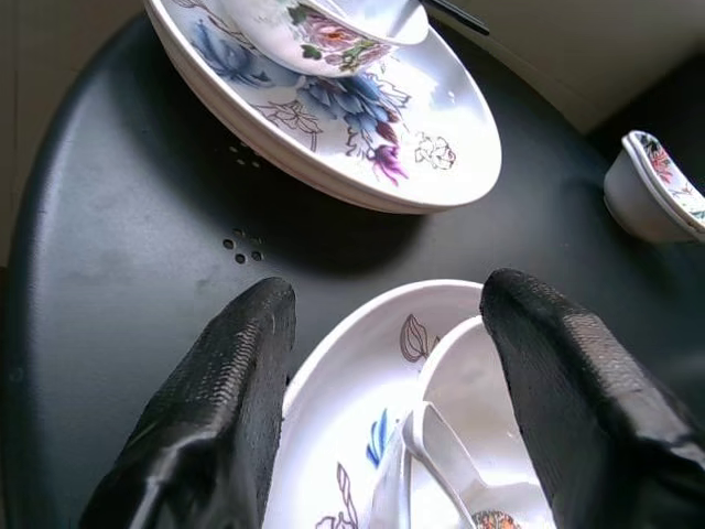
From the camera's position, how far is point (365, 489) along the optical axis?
0.470 ft

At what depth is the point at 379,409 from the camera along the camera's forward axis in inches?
6.36

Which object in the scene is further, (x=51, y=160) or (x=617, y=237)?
(x=617, y=237)

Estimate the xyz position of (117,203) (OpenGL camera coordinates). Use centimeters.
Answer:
(-8.2, 1.9, -15.4)

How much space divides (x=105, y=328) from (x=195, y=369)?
0.283ft

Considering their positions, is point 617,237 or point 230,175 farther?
point 617,237

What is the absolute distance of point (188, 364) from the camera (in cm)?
6.6

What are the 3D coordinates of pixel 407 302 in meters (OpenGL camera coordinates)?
(0.020, -0.016, -0.169)

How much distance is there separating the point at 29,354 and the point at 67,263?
0.097ft

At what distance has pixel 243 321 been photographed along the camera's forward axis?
7.6 centimetres

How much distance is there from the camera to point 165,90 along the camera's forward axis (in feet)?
0.621

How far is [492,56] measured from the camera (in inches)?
19.46

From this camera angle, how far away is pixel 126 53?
188 millimetres

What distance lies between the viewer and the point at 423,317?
179mm

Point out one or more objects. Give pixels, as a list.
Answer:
- spoon (441, 452)
- bowl (485, 386)

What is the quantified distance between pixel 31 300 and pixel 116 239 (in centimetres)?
3.1

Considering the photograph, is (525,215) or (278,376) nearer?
(278,376)

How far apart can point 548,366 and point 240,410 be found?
0.048 metres
